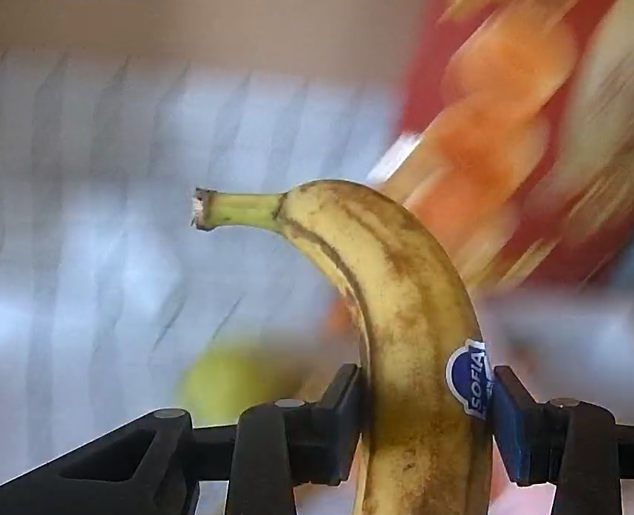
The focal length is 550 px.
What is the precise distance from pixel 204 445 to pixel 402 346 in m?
0.060

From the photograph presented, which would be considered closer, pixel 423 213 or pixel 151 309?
pixel 151 309

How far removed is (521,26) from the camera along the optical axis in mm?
336

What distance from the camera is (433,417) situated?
0.123 meters

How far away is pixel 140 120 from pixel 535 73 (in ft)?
0.935

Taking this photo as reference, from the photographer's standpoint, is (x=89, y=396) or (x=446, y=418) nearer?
(x=446, y=418)

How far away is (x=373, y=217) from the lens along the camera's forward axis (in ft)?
0.514

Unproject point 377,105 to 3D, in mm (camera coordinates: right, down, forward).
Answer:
(47, -124, 437)

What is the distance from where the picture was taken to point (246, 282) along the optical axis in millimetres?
415

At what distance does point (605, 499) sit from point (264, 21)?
380mm

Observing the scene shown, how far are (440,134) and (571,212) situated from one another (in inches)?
4.94

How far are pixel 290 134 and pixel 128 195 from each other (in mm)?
135

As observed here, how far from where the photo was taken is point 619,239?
427 mm

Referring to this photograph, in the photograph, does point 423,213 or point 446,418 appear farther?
point 423,213

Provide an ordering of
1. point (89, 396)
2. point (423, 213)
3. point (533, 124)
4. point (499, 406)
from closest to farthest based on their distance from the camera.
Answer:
point (499, 406)
point (89, 396)
point (533, 124)
point (423, 213)

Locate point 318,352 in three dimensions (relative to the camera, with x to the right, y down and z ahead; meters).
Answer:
(0.000, 0.072, 0.420)

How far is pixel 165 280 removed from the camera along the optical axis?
375mm

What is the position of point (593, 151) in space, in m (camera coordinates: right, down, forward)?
(0.208, -0.082, 0.376)

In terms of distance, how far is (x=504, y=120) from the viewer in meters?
0.367

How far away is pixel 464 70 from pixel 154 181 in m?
0.236

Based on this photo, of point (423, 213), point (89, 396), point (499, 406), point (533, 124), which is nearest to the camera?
point (499, 406)

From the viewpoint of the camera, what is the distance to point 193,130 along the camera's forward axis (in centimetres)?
40.2

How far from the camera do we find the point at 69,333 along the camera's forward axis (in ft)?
1.126
